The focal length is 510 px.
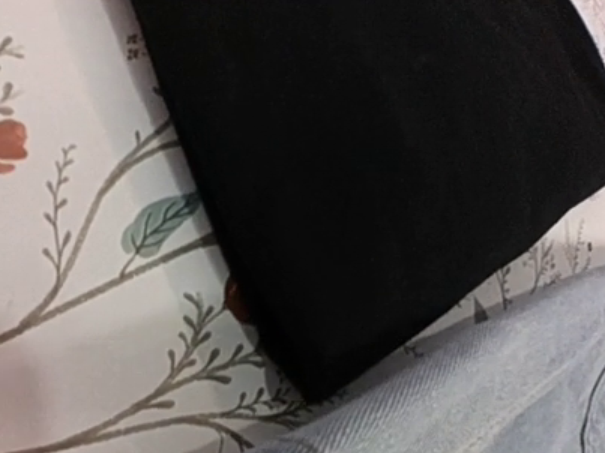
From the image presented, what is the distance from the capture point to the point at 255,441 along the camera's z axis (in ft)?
0.40

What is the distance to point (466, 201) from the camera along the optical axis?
0.17m

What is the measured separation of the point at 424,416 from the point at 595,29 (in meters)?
0.46

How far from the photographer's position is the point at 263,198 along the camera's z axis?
12.4 cm

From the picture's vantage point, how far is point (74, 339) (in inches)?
4.03

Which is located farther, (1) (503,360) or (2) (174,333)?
(1) (503,360)

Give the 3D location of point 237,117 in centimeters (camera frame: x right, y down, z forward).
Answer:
(-1.6, -2.7, 12.4)

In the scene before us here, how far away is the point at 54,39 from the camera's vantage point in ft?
0.38

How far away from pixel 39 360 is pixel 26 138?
5.1 cm

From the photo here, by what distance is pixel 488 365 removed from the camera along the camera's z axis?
0.527ft

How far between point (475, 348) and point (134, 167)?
11.8cm

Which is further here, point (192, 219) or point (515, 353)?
point (515, 353)

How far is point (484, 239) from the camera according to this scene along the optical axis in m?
0.17

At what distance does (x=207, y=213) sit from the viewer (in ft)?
0.43

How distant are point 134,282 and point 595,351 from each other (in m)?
0.22

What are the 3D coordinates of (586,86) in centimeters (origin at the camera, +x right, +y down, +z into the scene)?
(16.9, -8.6, 26.8)

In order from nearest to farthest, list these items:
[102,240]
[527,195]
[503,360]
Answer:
[102,240] → [503,360] → [527,195]

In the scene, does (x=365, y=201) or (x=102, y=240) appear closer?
(x=102, y=240)

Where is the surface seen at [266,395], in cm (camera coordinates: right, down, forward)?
(-0.9, 4.3, 12.6)

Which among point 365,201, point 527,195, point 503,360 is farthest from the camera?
point 527,195

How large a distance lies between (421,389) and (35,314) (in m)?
0.10

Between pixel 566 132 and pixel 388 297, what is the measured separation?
15.5 centimetres

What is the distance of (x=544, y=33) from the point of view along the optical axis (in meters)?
0.26
